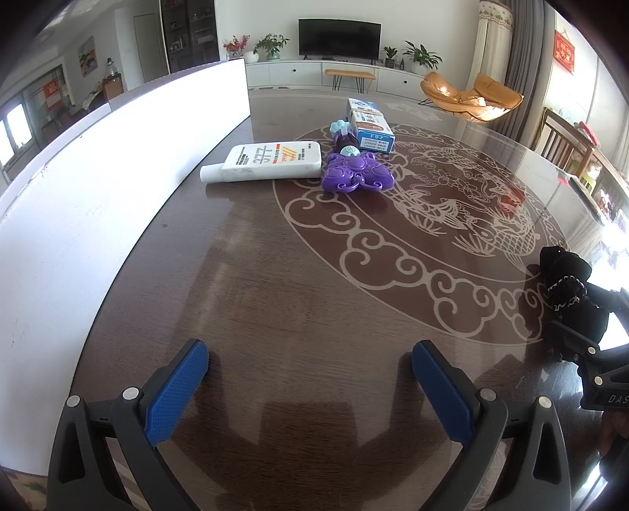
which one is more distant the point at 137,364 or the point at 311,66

point at 311,66

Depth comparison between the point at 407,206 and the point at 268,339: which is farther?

point at 407,206

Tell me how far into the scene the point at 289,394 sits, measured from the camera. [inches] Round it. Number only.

4

